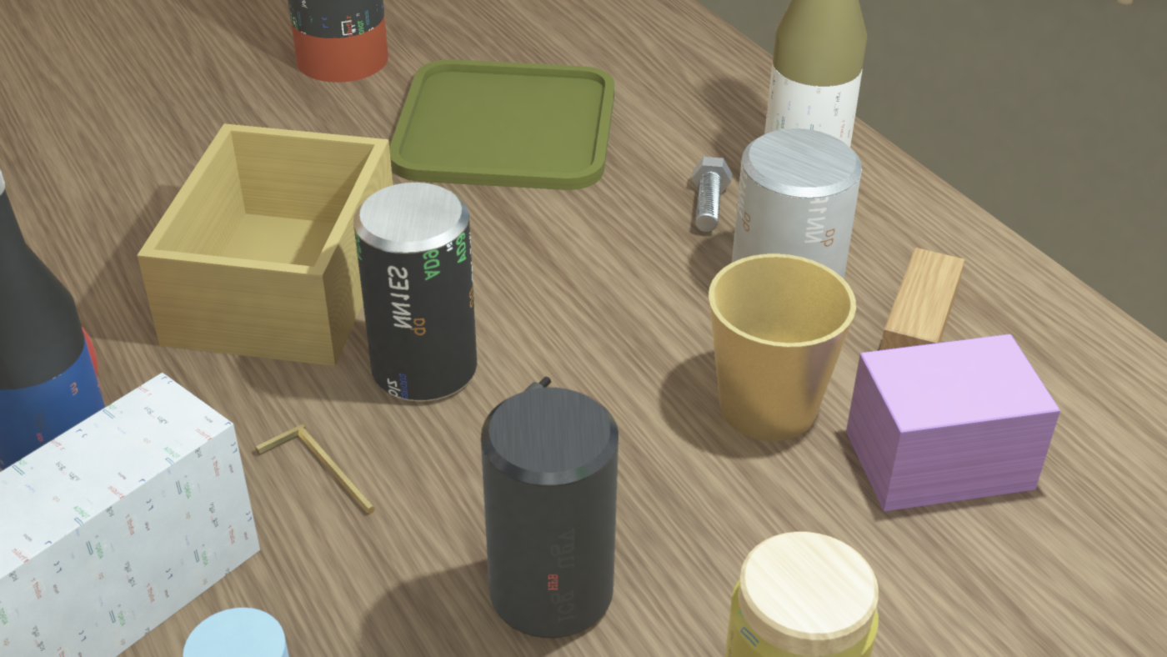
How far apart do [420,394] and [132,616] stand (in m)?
0.218

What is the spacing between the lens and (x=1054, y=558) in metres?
0.773

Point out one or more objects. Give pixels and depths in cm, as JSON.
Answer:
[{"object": "hex key", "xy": [323, 457], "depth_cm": 82.0}, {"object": "bin", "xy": [267, 221], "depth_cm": 99.8}]

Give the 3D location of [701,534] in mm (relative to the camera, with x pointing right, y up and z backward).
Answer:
(66, -114, -784)

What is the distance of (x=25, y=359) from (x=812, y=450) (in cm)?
43.7

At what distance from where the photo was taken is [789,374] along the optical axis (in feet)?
2.601

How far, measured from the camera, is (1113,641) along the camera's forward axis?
2.396 ft

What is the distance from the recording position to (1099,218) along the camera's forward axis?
7.035 ft

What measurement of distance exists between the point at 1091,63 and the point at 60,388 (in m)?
2.189

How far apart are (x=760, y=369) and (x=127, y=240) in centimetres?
46.7

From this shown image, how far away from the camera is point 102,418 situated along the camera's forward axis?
27.95 inches

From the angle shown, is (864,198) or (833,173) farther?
(864,198)

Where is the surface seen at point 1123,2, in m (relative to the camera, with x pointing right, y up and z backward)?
(1.021, 0.616, -2.669)

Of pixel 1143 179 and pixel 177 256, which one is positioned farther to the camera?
pixel 1143 179

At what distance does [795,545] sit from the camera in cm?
62.4

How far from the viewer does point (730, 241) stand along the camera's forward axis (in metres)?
0.990

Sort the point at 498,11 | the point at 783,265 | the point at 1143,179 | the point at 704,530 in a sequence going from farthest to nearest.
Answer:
the point at 1143,179 > the point at 498,11 > the point at 783,265 > the point at 704,530

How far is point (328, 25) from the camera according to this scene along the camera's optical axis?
1.116m
